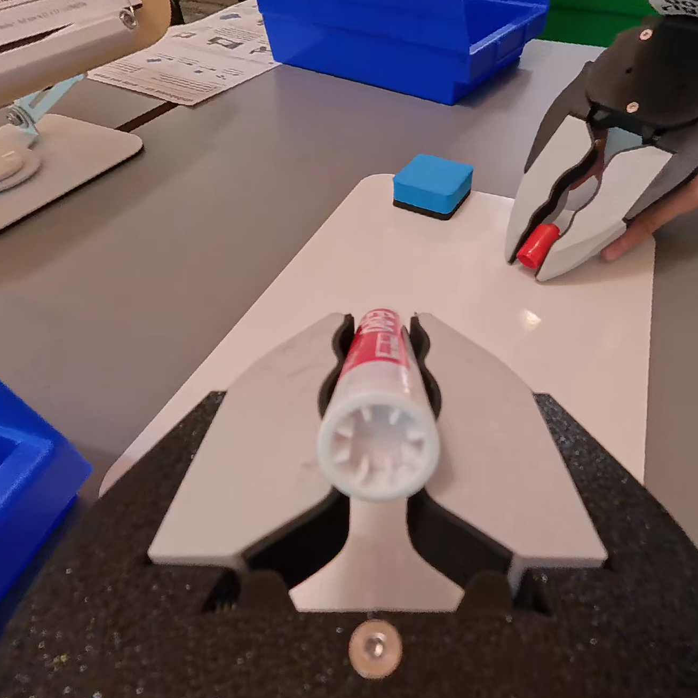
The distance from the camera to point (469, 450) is 7.8 cm.
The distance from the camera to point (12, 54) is 28.3 cm.
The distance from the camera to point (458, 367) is 9.9 cm.
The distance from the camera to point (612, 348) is 23.7 cm.
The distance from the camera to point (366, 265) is 29.8 cm.
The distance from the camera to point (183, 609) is 5.7 cm.
